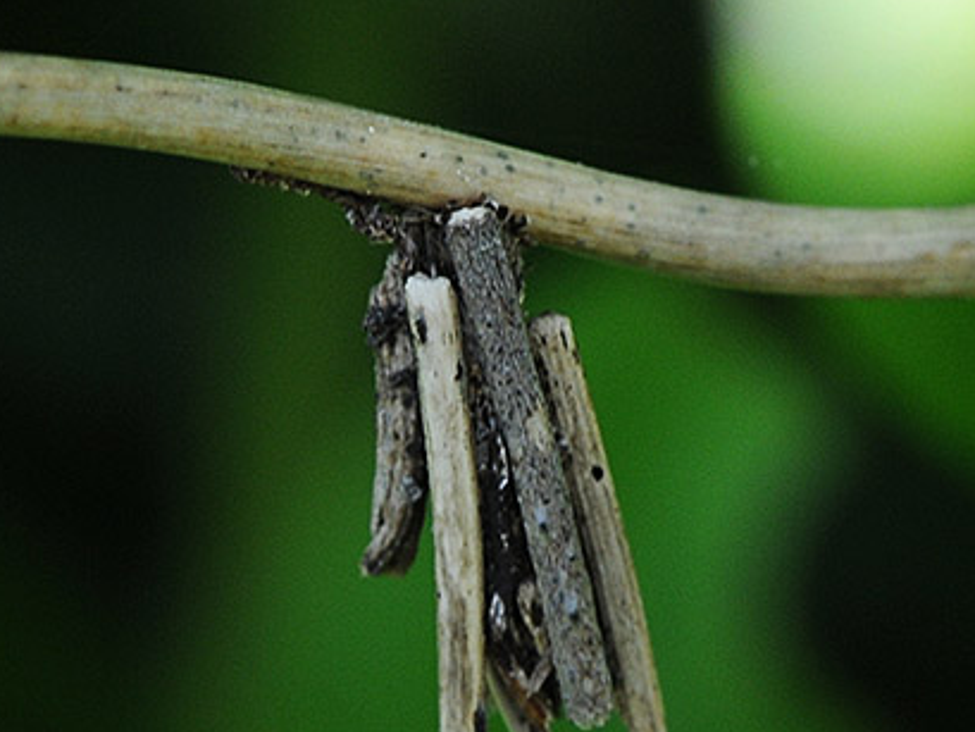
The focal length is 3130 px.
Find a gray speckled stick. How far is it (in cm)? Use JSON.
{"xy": [530, 454], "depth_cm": 9.5}
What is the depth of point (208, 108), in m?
0.09
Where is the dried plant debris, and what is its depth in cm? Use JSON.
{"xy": [499, 509], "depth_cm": 9.7}
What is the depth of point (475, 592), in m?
0.10
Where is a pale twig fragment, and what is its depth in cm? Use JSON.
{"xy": [454, 594], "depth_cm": 9.5}
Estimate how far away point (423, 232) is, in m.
0.09
